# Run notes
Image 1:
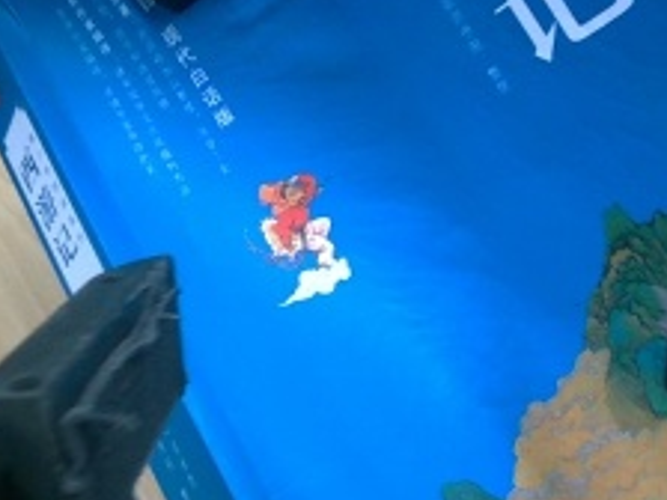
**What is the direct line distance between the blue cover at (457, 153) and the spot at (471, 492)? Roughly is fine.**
9 cm

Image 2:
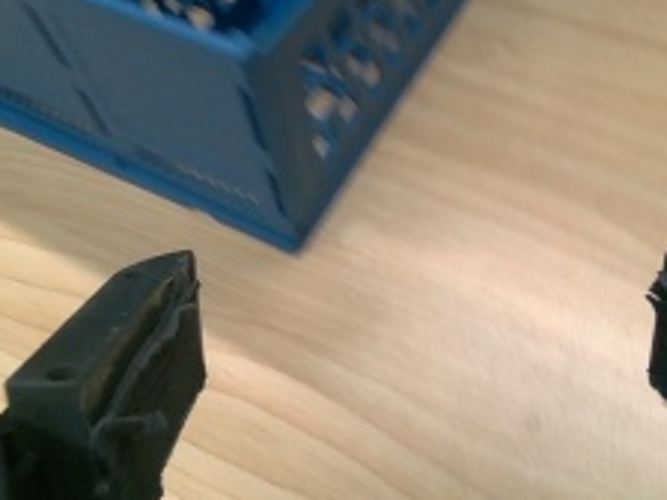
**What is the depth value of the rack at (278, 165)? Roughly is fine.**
20 cm

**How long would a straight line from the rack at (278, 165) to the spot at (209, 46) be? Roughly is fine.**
4 cm

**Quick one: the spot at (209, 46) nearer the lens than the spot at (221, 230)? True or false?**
true

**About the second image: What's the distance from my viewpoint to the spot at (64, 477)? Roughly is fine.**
7 cm

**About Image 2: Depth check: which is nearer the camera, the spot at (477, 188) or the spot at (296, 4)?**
the spot at (296, 4)

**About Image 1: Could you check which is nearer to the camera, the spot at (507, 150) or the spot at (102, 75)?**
the spot at (507, 150)

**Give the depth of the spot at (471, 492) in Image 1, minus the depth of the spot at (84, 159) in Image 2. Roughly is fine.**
-11 cm

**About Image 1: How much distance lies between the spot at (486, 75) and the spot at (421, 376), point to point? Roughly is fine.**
8 cm

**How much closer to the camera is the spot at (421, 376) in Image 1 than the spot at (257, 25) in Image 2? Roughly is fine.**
15 cm

